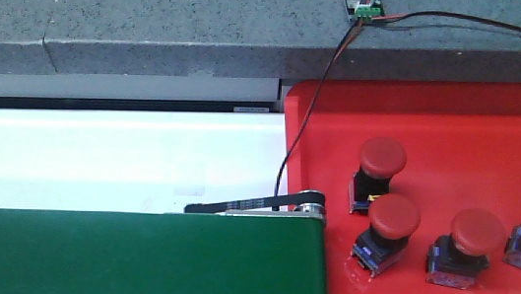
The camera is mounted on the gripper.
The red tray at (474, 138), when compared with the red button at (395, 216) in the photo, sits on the right.
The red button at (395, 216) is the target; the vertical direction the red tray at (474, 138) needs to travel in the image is down.
